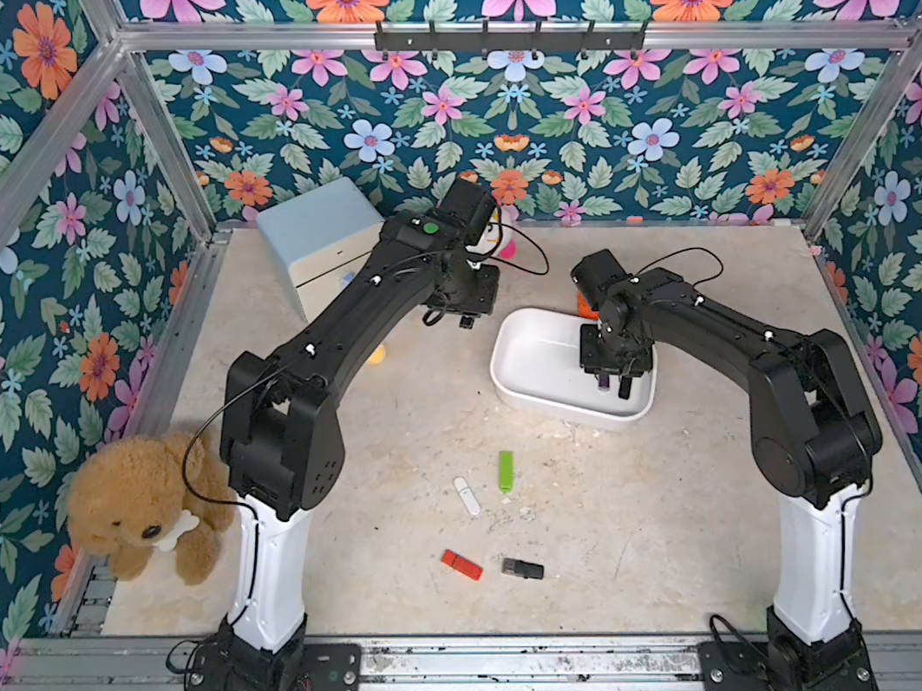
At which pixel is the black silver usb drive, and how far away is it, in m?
(515, 567), 0.833 m
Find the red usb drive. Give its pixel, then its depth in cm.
(467, 568), 83.5 cm
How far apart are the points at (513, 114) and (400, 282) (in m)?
0.575
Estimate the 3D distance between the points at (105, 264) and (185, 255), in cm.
26.2
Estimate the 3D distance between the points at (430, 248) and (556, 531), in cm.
46.9
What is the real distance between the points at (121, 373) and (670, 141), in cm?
99.3
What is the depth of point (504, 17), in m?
0.944
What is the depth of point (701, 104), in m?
1.066
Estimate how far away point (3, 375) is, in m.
0.770
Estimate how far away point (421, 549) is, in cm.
85.5
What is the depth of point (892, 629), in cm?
80.1
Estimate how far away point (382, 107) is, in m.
1.072
